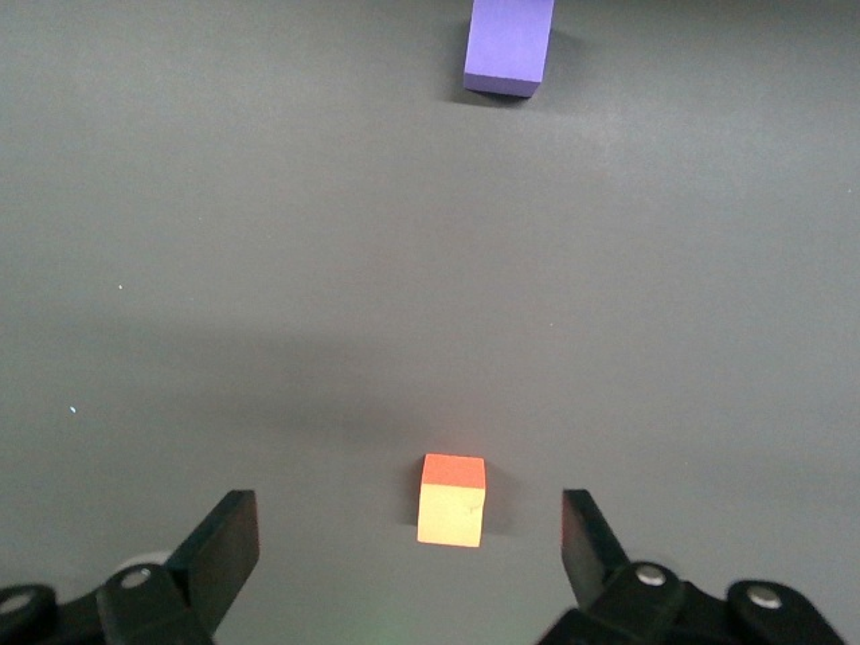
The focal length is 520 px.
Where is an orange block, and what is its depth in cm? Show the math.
Position in the image: (453, 500)
Edges: (448, 544), (455, 456)
Apparent size = √((455 - 448)² + (544 - 456)²) = 88 px
True size ≈ 8.4 cm
Depth = focal length × true size / apparent size = 520 × 8.4 / 88 = 49.6 cm
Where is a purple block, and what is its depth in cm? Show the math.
Position in the image: (509, 47)
Edges: (468, 40), (547, 50)
Apparent size = √((547 - 468)² + (50 - 40)²) = 80 px
True size ≈ 6.1 cm
Depth = focal length × true size / apparent size = 520 × 6.1 / 80 = 39.6 cm
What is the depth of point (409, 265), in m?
0.497
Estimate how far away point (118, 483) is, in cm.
56.8
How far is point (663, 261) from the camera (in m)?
0.483
